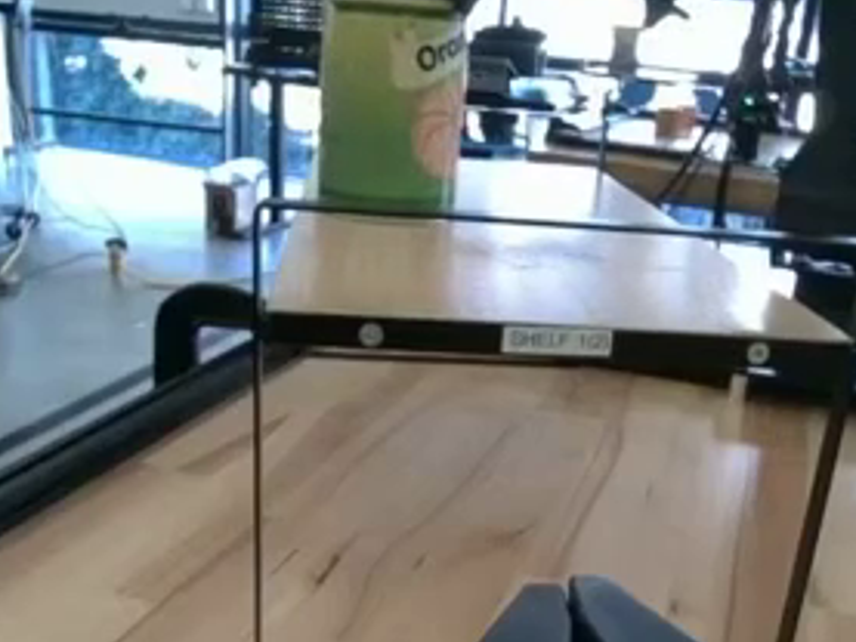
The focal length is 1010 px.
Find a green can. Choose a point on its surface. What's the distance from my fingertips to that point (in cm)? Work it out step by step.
Where the fingertips would meet: pixel (562, 624), depth ≈ 11.0 cm
Green can: pixel (394, 35), depth ≈ 42.2 cm
Forward = object depth - fingertip depth = 42.2 - 11.0 = 31.2 cm
Right of the fingertips ≈ -4.2 cm
Down from the fingertips ≈ -19.4 cm
Distance = sqrt(forward^2 + right^2 + down^2) = sqrt(31.2^2 + (-4.2)^2 + (-19.4)^2) = 37.0 cm
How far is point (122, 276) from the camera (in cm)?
394.6
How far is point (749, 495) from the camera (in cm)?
56.8
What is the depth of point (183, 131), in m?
4.311
